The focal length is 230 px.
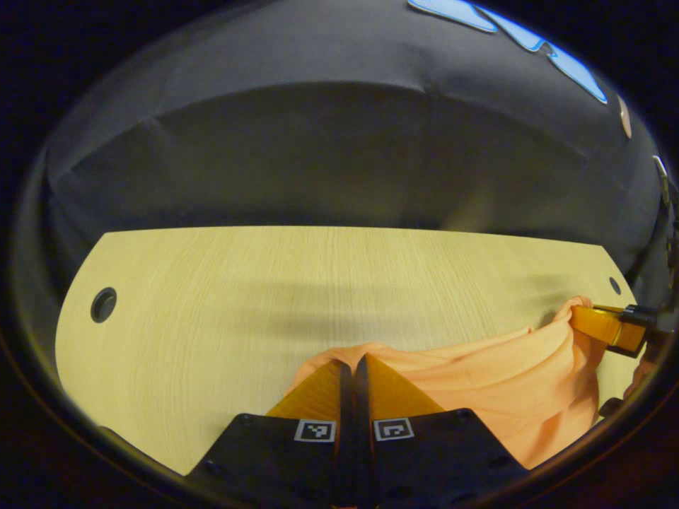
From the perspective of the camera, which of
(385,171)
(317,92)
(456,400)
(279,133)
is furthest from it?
(385,171)

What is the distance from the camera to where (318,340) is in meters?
0.184

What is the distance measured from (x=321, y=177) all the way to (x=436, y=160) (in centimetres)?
14.5

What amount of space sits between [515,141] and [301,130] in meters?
0.277

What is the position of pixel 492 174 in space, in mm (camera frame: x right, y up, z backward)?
(213, 129, -246)

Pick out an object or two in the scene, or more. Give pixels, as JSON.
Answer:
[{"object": "cloth", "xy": [566, 360]}, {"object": "counter", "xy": [238, 297]}]

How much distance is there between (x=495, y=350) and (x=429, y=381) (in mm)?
83

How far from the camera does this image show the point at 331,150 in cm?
23.2

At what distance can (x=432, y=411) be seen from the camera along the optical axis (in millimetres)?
72

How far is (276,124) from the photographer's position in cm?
20.2

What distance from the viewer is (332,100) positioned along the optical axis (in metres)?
0.182

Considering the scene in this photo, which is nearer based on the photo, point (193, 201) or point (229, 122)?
point (229, 122)

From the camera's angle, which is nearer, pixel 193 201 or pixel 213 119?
pixel 213 119

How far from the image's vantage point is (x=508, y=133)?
191 millimetres

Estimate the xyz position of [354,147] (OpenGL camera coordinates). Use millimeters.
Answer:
(16, 137, -229)

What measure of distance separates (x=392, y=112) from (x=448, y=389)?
31.0 cm

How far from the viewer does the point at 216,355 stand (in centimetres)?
16.4

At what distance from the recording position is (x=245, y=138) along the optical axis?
0.210 meters
